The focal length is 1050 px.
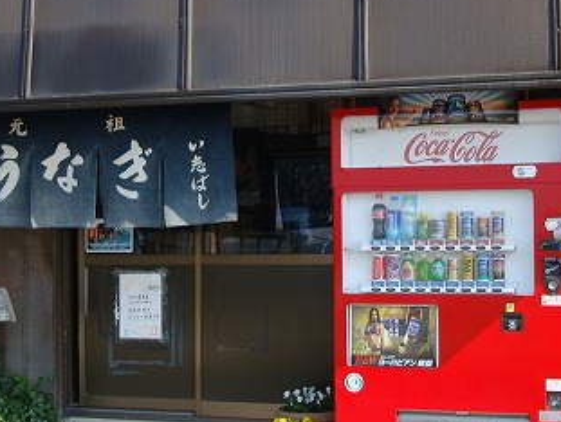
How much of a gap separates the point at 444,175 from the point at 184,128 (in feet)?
7.40

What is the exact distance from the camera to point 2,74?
8891mm

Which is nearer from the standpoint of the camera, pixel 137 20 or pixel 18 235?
pixel 137 20

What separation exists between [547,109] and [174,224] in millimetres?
3080

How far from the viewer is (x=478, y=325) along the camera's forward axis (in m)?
7.67

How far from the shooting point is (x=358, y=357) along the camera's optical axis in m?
7.91

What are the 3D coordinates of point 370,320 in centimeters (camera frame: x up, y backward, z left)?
(-81, -790, -67)

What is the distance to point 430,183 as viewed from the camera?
7.76 metres

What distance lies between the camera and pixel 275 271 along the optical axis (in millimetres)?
9533

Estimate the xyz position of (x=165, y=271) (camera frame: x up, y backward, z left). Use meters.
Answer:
(-0.57, -9.88, 1.09)

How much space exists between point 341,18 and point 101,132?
2352 mm

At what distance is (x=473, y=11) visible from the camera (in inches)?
302

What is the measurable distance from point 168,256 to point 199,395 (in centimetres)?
132

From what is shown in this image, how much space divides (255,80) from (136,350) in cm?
323

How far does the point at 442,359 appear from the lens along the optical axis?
774cm

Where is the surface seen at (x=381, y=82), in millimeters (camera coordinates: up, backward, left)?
(947, -7751, -739)

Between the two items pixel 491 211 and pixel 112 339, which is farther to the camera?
pixel 112 339

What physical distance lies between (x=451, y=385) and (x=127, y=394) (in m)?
3.58

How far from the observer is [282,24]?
8.13 metres

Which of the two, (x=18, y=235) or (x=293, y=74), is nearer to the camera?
(x=293, y=74)

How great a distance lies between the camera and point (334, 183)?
26.3 feet
